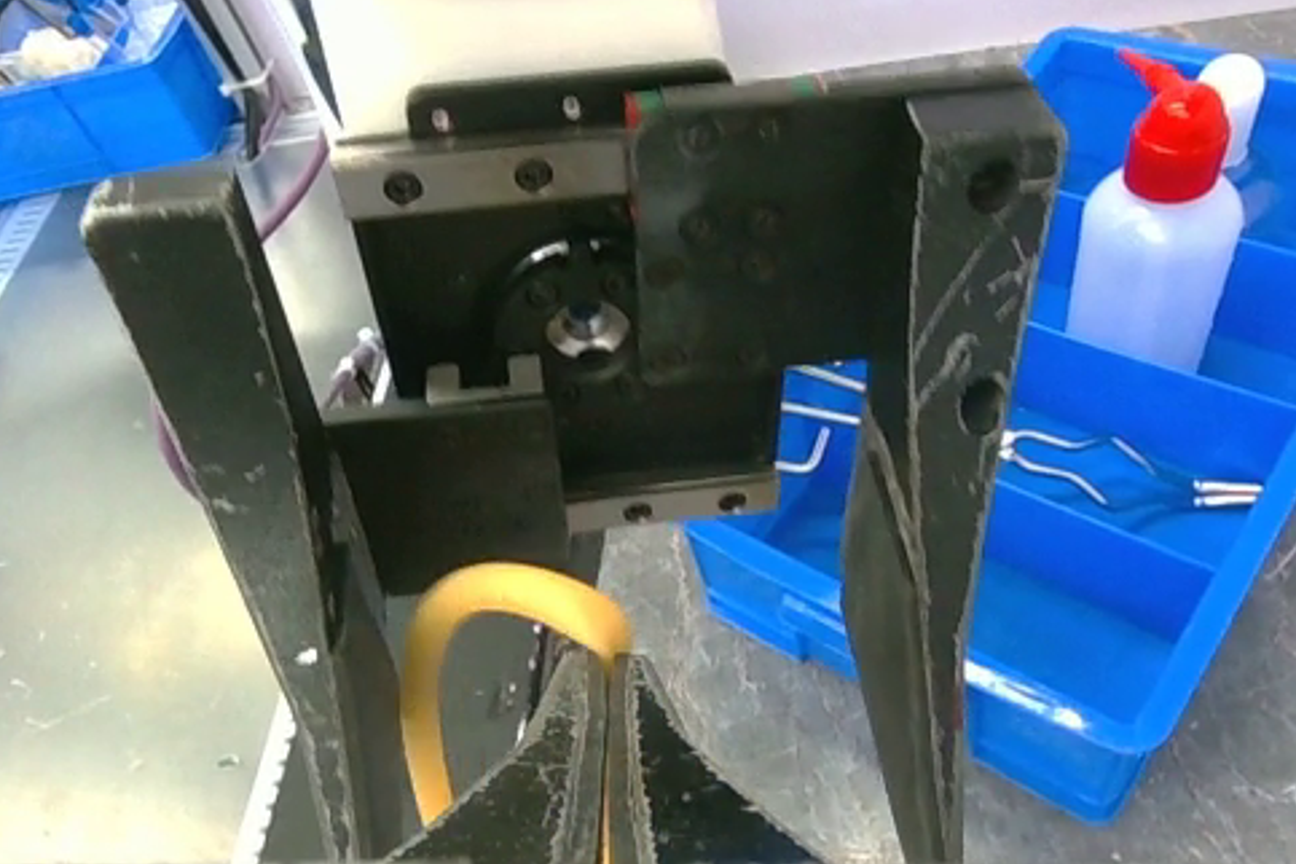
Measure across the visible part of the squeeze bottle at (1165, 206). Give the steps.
True size ≈ 11.2 cm
Edges: (1129, 356), (1196, 79)
Apparent size = √((1196 - 1129)² + (356 - 79)²) = 285 px
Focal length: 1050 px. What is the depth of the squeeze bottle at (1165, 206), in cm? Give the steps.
Distance from the camera = focal length · true size / apparent size = 1050 · 11.2 / 285 = 41.3 cm
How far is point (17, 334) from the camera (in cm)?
74.1
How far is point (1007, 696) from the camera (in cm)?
34.2
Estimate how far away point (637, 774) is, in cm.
9.9
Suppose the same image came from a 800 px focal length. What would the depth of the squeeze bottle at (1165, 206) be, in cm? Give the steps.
Distance from the camera = focal length · true size / apparent size = 800 · 11.2 / 285 = 31.4 cm
